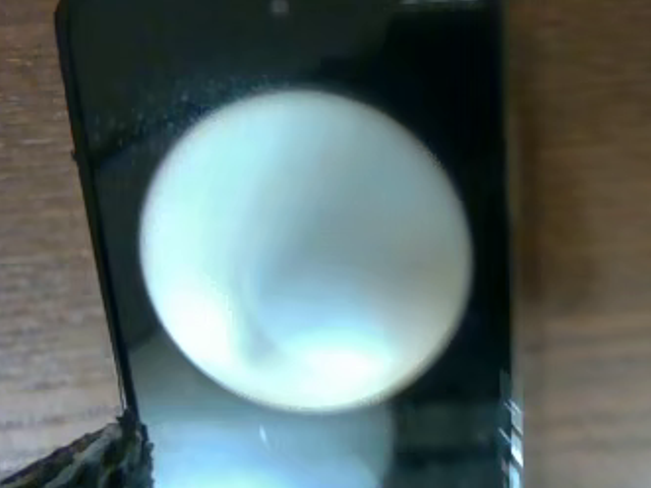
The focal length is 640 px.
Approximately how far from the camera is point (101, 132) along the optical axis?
116 mm

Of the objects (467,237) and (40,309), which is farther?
(40,309)

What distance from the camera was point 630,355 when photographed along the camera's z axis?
0.387 ft

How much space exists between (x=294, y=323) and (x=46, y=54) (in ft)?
0.212

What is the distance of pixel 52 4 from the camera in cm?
12.1

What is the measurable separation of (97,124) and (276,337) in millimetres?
47

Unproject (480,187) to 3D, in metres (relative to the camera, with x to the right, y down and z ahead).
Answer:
(0.027, -0.010, 0.110)

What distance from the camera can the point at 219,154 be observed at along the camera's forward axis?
11.3 centimetres

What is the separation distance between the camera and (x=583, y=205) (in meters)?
0.114

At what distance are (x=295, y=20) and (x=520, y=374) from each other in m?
0.077

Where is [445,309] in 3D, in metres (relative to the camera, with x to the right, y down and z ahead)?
(0.022, 0.012, 0.115)

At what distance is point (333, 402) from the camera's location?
0.121 metres

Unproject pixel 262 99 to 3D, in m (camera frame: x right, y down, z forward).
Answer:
(-0.010, -0.024, 0.111)

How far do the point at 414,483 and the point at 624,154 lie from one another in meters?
0.075

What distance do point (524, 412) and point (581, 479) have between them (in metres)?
0.020

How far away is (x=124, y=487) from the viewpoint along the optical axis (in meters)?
0.095

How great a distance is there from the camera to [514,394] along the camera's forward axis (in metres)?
0.120

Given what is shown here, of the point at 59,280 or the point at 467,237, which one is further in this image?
the point at 59,280

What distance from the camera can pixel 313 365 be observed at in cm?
11.9
